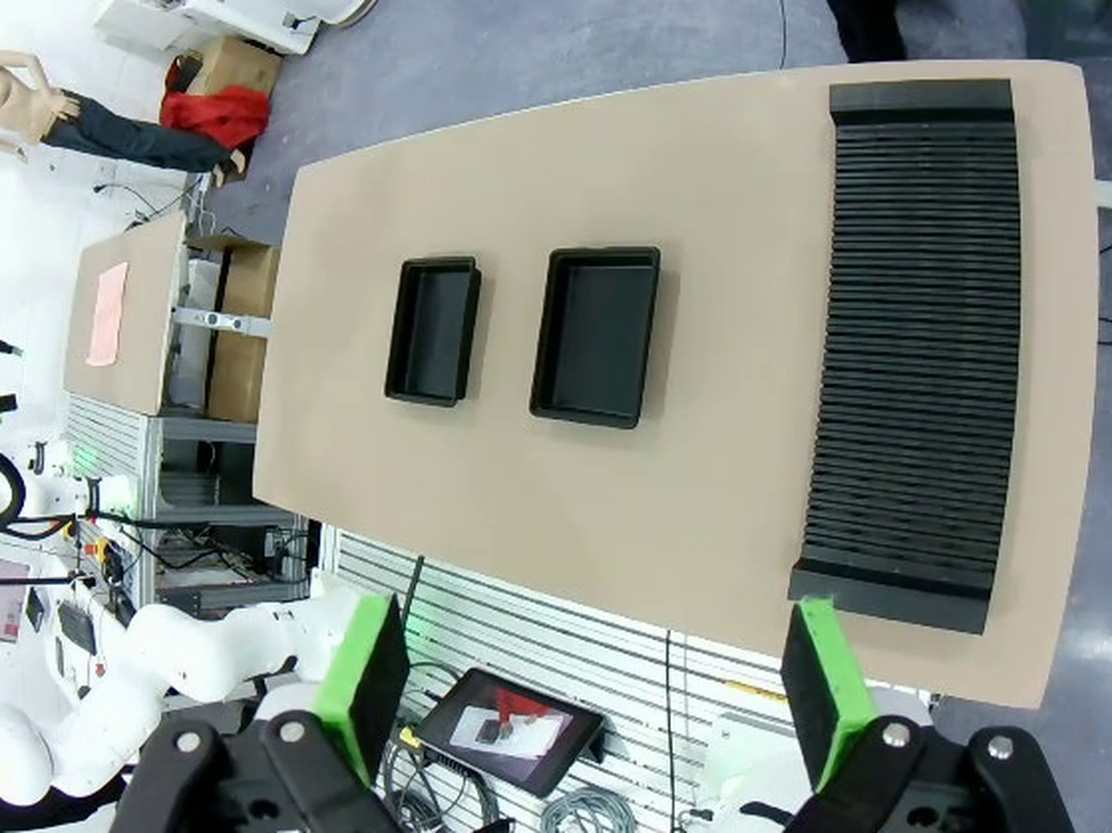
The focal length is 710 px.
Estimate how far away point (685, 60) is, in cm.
172.2
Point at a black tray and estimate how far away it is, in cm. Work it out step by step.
Location: (599, 289)
Edges: (542, 326), (649, 340)
Size in the image = sqrt((649 - 542)^2 + (340 - 326)^2) = 108 px
True size: about 12.4 cm
Distance = focal length * true size / size in the image = 710 * 12.4 / 108 = 81.5 cm
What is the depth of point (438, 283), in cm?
93.4
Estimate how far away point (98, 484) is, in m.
1.73
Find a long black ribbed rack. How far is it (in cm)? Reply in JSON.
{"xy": [918, 396], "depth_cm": 57.0}
